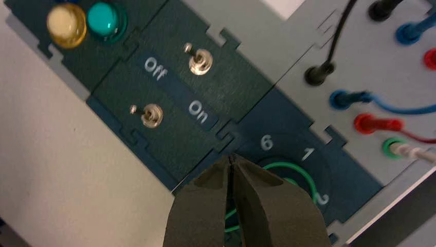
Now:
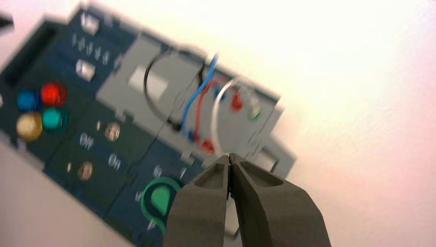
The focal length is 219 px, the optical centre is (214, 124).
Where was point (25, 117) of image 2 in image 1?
[62, 10]
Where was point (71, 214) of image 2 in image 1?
[113, 154]
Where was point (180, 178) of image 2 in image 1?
[302, 159]
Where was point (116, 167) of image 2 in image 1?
[201, 120]
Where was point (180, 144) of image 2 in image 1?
[314, 108]
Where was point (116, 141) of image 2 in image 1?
[206, 79]
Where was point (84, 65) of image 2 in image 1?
out of view
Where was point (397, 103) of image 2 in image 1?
out of view
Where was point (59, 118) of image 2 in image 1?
[114, 20]
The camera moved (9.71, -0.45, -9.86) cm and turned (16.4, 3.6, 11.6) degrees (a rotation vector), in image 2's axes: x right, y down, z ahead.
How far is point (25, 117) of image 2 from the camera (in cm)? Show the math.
Match in image 1: (62, 10)
Lens distortion: small
With the camera's turn undone = (62, 10) rotated by (-16.4, -3.6, -11.6) degrees = (41, 109)
Disparity in x = 41 - 25 = 16 px
Pixels from centre = 41 - 214 = -173 px
Depth = (focal length * move right - pixels from centre * move ahead) / disparity = (219 * 9.71 - (-173) * (-9.86)) / 16 = (2126.49 - 1705.78) / 16 = 420.71 / 16 = 26.3 cm
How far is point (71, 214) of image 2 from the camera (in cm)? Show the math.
Match in image 1: (113, 154)
Lens distortion: small
With the camera's turn undone = (113, 154) rotated by (-16.4, -3.6, -11.6) degrees = (100, 249)
Disparity in y = 249 - 214 = 35 px
Pixels from centre = 249 - 124 = 125 px
Depth = (focal length * move down - pixels from centre * move ahead) / disparity = (219 * (-0.45) - 125 * (-9.86)) / 35 = (-98.55 - (-1232.5)) / 35 = 1133.95 / 35 = 32.4 cm
